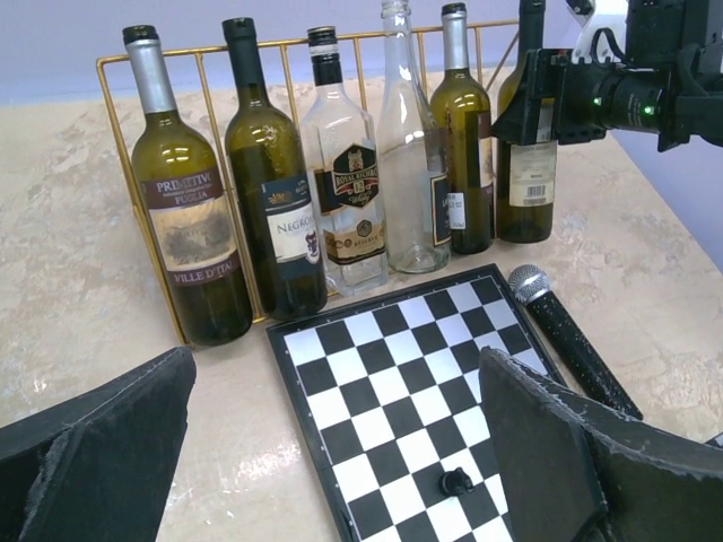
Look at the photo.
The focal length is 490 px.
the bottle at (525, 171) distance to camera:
588 millimeters.
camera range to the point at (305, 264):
494 millimeters.
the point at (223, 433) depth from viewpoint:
478 millimeters.
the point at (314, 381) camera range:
507 millimeters.
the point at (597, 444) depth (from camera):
77 millimeters.
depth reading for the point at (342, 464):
471 millimeters.
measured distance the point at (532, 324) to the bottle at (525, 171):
193 millimeters.
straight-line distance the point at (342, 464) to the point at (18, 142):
544 millimeters.
